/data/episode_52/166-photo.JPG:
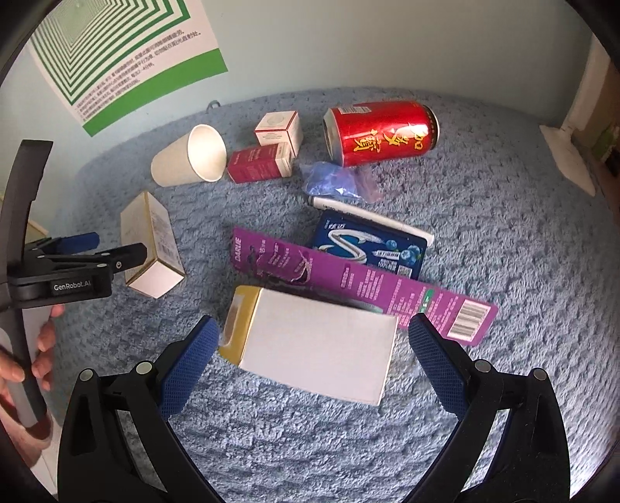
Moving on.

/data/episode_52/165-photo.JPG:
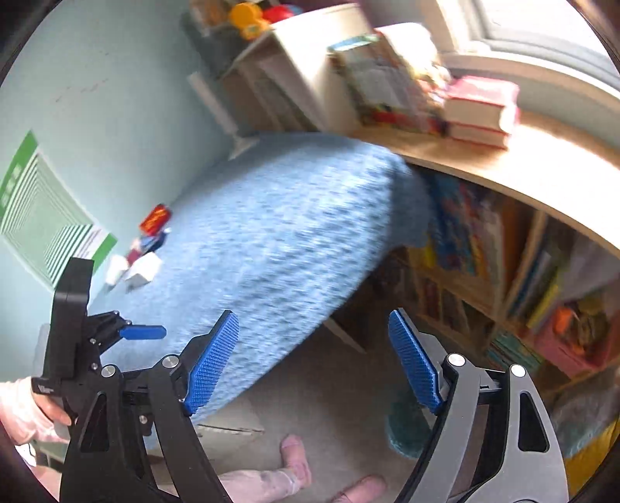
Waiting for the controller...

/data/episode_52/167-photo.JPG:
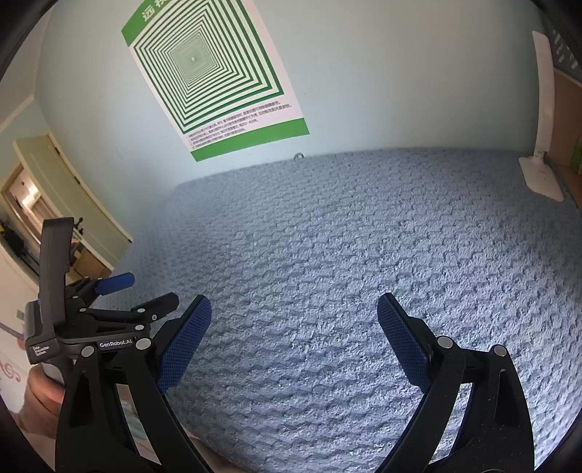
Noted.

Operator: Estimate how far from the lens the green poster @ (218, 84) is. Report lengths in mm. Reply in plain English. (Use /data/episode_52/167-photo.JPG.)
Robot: That's 505 mm.
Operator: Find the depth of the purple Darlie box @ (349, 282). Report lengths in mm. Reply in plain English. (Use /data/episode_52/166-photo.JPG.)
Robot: It's roughly 175 mm from the lens.
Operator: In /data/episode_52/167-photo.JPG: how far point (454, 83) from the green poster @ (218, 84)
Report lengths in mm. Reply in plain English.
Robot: My estimate is 613 mm.
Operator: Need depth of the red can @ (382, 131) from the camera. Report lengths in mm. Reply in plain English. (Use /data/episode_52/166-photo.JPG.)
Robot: 191 mm.
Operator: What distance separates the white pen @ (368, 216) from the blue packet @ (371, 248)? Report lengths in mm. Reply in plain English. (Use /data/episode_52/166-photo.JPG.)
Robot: The distance is about 37 mm.
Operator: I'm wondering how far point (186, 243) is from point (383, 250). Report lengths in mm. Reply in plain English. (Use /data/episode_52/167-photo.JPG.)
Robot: Estimated: 477 mm.
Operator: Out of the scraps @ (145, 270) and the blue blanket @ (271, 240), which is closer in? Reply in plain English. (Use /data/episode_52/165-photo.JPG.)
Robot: I'd say the blue blanket.
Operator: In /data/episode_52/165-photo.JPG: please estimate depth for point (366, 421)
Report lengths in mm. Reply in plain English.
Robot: About 700 mm from the camera.
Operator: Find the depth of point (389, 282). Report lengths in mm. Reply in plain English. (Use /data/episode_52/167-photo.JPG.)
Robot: 286 mm or so.
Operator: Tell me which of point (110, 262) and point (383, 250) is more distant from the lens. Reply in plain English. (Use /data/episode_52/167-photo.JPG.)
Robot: Point (110, 262) is further away.
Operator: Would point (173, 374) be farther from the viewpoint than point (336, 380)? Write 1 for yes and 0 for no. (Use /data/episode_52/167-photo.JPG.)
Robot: 0
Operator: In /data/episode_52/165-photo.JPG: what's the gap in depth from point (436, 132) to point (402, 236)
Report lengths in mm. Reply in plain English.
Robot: Point (402, 236) is farther by 89 mm.
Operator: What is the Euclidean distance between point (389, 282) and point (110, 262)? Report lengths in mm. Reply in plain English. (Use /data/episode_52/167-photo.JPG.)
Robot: 2135 mm or so.
